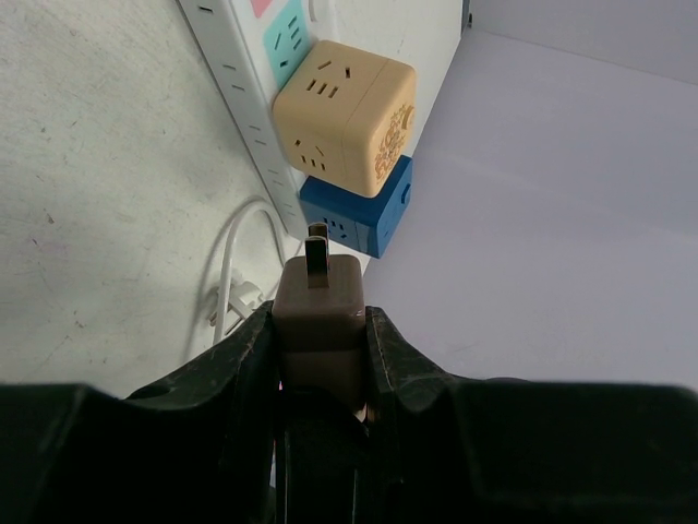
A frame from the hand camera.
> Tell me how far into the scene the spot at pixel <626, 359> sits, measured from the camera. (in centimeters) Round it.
Approximately 66 cm.
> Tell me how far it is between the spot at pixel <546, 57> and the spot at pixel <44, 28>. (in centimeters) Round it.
roughly 81 cm
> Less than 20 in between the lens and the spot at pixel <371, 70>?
Yes.
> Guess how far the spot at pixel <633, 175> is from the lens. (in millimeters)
Its depth is about 685 mm.
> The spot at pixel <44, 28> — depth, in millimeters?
That's 136 mm.
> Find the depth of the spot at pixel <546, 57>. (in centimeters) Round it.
The camera is 74 cm from the spot at pixel <546, 57>.
